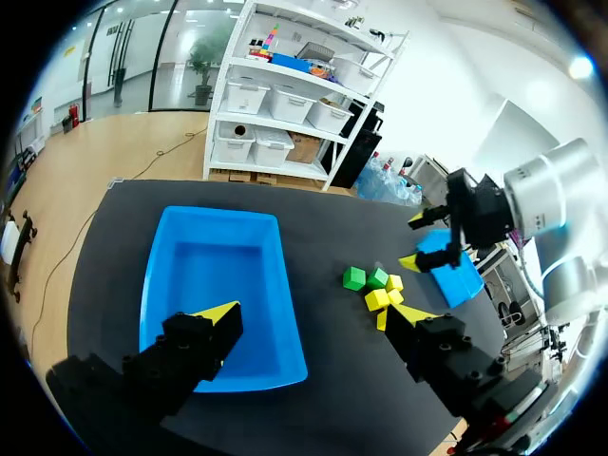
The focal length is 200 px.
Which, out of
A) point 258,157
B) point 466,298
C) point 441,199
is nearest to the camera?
point 466,298

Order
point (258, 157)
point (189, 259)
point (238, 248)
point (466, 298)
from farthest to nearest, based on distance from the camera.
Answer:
1. point (258, 157)
2. point (466, 298)
3. point (238, 248)
4. point (189, 259)

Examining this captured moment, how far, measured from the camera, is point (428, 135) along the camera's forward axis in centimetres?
225.6

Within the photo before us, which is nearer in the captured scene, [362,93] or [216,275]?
[216,275]

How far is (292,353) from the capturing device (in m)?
0.188

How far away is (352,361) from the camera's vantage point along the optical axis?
257mm

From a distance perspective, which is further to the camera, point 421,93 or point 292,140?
point 421,93

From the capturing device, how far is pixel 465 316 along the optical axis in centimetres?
43.0

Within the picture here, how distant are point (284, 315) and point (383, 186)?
1.794 metres

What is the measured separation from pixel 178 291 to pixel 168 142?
79.57 inches

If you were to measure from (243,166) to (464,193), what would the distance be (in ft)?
4.929

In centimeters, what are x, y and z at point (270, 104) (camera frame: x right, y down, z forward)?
(-32.5, -96.7, 126.0)

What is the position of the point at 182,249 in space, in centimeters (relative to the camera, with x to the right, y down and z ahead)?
(-20.5, 2.7, 26.7)

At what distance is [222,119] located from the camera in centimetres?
107.5

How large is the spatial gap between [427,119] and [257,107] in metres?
2.212

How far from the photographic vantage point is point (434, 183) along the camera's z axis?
269.6 centimetres

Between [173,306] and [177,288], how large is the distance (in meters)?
0.028

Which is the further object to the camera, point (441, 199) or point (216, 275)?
point (441, 199)

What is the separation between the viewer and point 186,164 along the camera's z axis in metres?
1.372

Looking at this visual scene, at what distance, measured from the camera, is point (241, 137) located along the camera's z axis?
1.256 metres

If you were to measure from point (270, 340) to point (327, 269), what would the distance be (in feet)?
0.556

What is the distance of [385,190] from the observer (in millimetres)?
1778

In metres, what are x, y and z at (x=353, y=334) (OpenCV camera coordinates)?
(0.066, 0.167, 0.291)
